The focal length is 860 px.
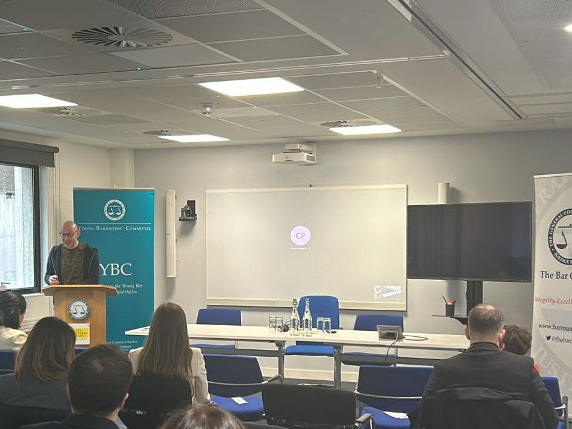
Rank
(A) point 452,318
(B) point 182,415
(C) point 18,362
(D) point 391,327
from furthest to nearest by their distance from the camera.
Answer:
(A) point 452,318
(D) point 391,327
(C) point 18,362
(B) point 182,415

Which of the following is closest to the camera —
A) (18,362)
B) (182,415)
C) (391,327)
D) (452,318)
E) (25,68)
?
(182,415)

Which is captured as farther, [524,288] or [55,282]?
[524,288]

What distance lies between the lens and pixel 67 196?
1002 cm

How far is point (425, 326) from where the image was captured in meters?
9.71

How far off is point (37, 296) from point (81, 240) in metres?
0.81

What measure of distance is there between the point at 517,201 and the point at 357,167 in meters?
1.99

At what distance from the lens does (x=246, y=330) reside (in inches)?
310

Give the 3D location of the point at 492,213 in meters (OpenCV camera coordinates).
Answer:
(2.00, 0.00, 8.63)

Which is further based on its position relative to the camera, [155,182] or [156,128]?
[155,182]

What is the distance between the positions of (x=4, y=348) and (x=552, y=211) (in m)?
5.08

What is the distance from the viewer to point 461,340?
739 centimetres

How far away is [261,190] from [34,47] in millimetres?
5758

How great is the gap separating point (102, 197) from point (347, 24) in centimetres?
573

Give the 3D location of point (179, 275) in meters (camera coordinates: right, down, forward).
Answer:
(-1.36, 0.77, 10.86)

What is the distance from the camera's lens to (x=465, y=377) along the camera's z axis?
4320 mm

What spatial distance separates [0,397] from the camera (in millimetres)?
3883

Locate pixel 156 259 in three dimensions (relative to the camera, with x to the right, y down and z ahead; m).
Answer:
(-1.66, 0.57, 10.91)

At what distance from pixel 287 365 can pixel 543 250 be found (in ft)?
11.3

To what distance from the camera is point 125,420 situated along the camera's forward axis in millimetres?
4662

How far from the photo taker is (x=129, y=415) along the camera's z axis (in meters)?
4.52

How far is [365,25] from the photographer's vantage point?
15.0 ft
